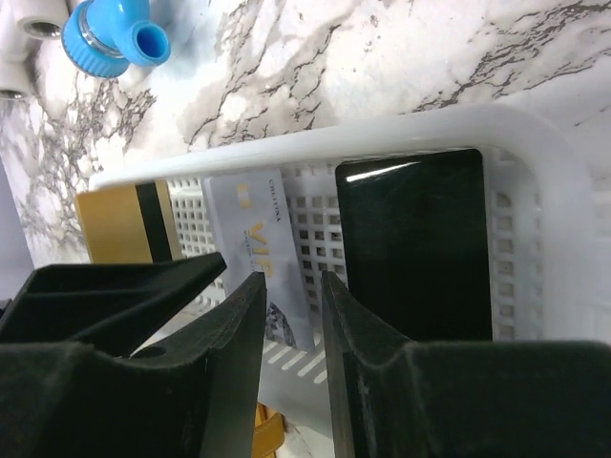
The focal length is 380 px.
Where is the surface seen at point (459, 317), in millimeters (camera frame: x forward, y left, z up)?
(117, -48, -27)

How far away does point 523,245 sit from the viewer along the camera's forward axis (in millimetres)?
113

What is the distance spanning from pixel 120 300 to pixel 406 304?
113 mm

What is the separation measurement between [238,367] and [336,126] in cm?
10.4

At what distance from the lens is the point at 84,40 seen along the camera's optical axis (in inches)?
8.17

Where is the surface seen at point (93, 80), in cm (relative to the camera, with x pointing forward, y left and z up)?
(30.6, 17.7, 12.4)

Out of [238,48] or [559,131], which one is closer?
[559,131]

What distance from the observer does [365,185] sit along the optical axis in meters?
0.126

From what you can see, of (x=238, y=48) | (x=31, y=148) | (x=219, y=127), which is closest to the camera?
(x=238, y=48)

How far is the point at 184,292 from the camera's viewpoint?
0.159 m

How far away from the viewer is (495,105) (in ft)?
0.371

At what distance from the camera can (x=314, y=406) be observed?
172 mm

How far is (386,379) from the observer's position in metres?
0.041

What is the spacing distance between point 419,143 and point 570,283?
2.42 inches

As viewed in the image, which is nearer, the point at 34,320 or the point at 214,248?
the point at 34,320

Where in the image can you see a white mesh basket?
(535, 143)

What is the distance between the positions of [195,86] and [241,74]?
0.042m

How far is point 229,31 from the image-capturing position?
0.605 ft
